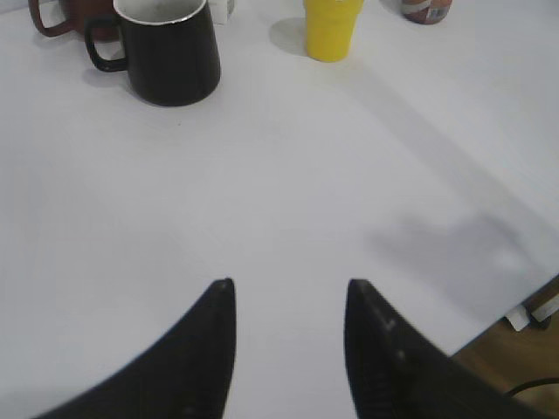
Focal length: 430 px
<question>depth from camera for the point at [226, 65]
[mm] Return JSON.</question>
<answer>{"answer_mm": 460}</answer>
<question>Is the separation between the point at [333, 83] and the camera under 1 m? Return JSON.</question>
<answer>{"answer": true}</answer>
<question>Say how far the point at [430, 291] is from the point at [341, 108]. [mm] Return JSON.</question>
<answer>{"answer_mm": 197}</answer>
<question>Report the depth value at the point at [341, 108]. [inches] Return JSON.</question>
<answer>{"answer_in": 16.6}</answer>
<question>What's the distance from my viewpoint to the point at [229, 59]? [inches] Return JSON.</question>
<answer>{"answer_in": 18.3}</answer>
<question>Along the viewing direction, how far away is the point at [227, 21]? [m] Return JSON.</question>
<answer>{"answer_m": 0.510}</answer>
